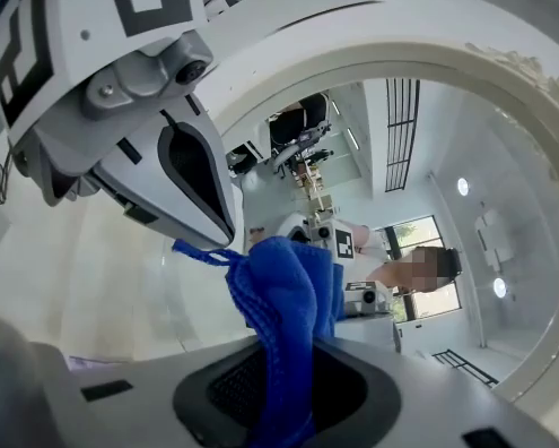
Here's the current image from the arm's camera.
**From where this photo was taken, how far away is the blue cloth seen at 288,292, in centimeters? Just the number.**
8.7

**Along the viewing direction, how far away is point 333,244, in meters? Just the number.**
0.261

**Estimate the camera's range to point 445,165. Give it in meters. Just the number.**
3.916

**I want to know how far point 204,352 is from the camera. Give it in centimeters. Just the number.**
6.4

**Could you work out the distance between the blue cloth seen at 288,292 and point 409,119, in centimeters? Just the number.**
497.6

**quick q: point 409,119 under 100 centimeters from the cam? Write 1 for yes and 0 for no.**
0

